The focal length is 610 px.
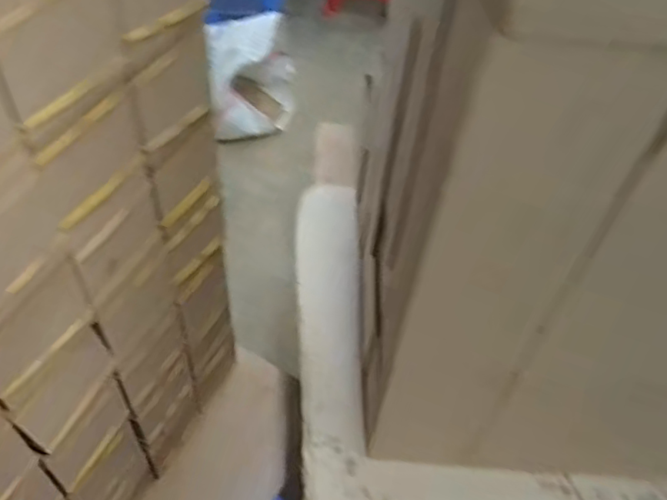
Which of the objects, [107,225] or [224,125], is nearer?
[107,225]

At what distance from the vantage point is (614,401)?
90.5 cm

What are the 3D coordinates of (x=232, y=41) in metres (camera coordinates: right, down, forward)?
(-0.349, -0.722, 2.095)

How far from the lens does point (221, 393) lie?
3.333 feet

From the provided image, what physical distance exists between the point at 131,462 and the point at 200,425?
6.82 inches

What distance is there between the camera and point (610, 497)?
72.3 centimetres

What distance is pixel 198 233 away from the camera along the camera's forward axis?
73.2 cm

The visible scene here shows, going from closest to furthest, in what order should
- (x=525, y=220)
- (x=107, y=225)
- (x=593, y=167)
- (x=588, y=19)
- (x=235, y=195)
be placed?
(x=588, y=19)
(x=593, y=167)
(x=525, y=220)
(x=107, y=225)
(x=235, y=195)

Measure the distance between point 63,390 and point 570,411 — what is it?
2.451 ft

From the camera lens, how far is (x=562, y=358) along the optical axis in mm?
1008

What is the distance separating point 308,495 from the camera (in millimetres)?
693

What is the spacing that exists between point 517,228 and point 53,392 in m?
0.448

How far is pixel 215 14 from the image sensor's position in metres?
2.242

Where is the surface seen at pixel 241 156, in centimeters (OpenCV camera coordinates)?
(-34.4, -35.0, 227.5)

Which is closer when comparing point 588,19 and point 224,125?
point 588,19

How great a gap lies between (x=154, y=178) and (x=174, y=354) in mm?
288

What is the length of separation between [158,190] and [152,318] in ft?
0.557

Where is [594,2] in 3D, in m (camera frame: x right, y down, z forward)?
(0.124, -0.118, 0.299)

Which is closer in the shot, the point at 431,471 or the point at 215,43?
the point at 431,471

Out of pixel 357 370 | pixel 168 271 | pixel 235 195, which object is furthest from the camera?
pixel 235 195

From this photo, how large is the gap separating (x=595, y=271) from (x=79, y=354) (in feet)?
2.542

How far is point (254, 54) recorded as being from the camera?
2094 millimetres

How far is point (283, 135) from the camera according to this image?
7.451 feet
